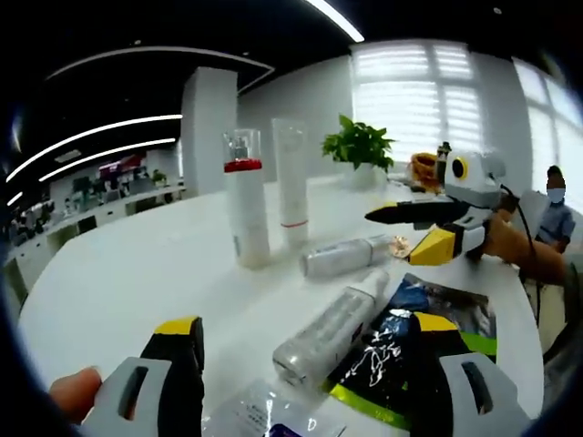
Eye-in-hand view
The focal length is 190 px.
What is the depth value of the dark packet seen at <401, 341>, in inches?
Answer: 4.4 inches.
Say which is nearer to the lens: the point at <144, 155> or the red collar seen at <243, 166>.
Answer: The red collar seen at <243, 166>.
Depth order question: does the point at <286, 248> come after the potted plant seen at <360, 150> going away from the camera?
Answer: No.
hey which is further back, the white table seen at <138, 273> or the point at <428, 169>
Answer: The point at <428, 169>.
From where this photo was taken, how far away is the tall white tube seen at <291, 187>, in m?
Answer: 0.264 metres.
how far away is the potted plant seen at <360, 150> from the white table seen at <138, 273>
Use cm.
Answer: 90.4 centimetres.
